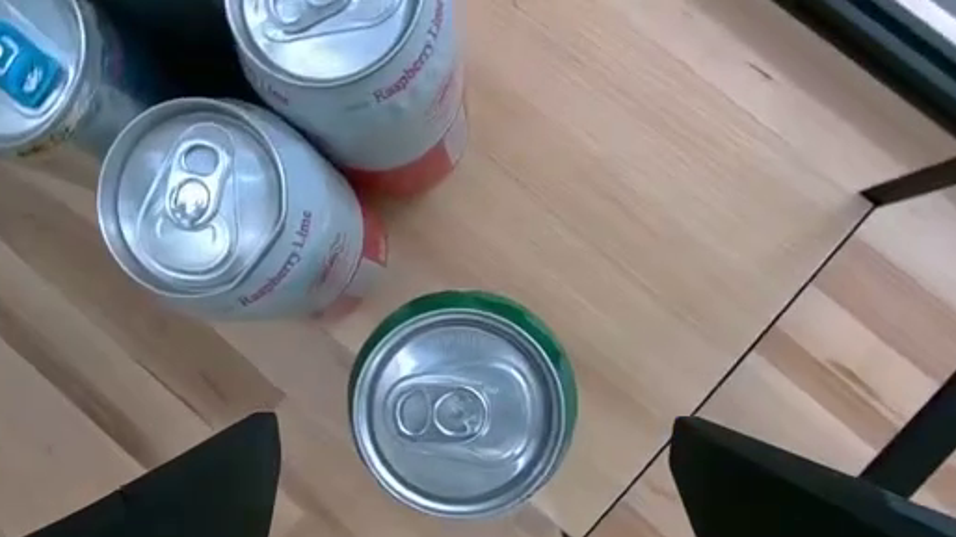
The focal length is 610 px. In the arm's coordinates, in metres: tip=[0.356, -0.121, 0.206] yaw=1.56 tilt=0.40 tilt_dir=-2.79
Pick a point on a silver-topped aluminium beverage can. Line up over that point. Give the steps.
Silver-topped aluminium beverage can: pixel (26, 80)
Where the gripper would land: (501, 408)
Error right in the picture ≈ -0.122 m
Error up in the picture ≈ 0.086 m
Picture right, in the arm's axes = (cos(yaw), sin(yaw)) = (cos(1.56), sin(1.56)) = (0.011, 1.000)
Picture up, in the arm's axes = (-sin(yaw), cos(yaw)) = (-1.000, 0.011)
Move = error right * picture right + error up * picture up = -0.122 * (0.011, 1.000) + 0.086 * (-1.000, 0.011) = (-0.087, -0.121) m
New position = tip + move = (0.356, -0.121) + (-0.087, -0.121) = (0.269, -0.242) m
Distance to move = sqrt((-0.087)^2 + (-0.121)^2) = 0.149 m
Lined up before the move (within 0.02 m)? 0.149 >= 0.02, so no
